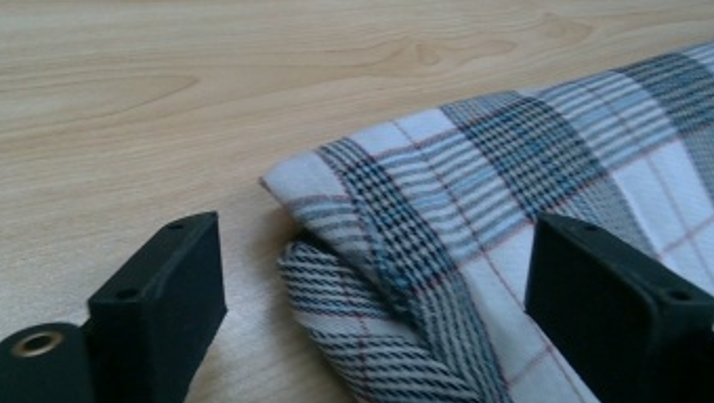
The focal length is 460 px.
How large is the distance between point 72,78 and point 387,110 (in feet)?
0.36

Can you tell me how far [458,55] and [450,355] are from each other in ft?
0.50

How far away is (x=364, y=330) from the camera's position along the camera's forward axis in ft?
0.36

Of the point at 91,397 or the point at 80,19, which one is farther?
the point at 80,19

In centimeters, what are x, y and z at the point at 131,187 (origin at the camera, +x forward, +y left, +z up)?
(13.1, 6.7, 0.4)

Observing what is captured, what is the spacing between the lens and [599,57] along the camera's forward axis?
25.0cm

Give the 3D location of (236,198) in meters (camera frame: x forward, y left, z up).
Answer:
(0.139, 0.038, 0.001)

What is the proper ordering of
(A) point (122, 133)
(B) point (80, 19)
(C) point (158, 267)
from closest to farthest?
(C) point (158, 267)
(A) point (122, 133)
(B) point (80, 19)

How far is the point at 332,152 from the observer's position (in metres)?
0.13

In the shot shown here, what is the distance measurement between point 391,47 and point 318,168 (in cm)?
10.5

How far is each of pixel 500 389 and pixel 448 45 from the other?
0.16m

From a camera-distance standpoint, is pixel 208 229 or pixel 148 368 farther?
pixel 208 229

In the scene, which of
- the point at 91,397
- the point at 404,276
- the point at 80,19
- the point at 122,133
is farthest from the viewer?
the point at 80,19

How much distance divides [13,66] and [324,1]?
0.13 metres

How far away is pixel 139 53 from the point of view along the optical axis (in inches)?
6.40

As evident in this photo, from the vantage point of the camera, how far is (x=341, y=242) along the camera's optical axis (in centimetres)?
11.6

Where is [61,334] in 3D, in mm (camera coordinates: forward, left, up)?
(61, 41, -19)

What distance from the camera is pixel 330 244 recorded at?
0.12 metres

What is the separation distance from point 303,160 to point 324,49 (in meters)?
0.09

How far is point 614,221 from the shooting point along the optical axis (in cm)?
14.9

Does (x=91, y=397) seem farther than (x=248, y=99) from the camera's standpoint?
No

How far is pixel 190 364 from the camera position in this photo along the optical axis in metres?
0.08

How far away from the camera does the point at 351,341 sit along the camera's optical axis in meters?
0.11
